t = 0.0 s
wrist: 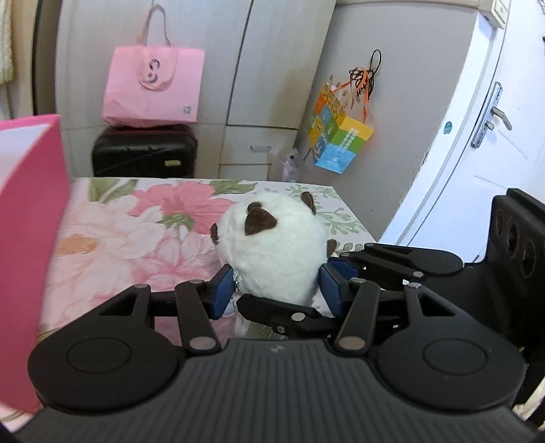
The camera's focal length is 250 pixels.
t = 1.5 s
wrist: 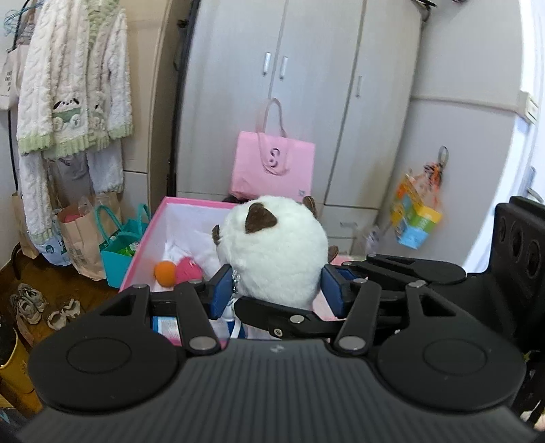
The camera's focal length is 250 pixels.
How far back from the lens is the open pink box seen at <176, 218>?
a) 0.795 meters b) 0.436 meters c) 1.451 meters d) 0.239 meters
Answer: b
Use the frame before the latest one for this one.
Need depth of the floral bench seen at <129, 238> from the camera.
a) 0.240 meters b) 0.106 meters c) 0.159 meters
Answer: a
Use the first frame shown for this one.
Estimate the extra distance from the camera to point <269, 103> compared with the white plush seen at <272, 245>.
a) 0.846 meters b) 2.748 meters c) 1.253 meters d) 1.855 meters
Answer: a
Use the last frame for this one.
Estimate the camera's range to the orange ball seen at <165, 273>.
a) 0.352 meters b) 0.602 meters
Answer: a
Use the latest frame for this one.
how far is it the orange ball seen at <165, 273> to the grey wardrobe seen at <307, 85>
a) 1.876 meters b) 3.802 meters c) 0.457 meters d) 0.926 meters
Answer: d
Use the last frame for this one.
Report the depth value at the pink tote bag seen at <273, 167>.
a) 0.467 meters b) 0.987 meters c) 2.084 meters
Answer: b
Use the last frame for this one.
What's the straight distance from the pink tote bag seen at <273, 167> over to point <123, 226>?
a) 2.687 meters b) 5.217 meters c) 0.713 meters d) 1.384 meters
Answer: c
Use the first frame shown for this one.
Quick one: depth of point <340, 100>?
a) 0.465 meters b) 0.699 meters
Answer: b
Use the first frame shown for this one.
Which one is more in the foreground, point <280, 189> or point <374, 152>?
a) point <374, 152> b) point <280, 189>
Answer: b
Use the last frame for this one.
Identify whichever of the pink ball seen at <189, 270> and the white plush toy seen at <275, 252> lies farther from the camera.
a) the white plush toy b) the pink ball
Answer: b
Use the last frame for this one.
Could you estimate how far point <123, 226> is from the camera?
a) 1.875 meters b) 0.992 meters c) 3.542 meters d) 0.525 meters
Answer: b
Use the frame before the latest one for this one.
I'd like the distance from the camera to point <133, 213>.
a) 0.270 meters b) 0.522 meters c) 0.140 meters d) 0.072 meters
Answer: a
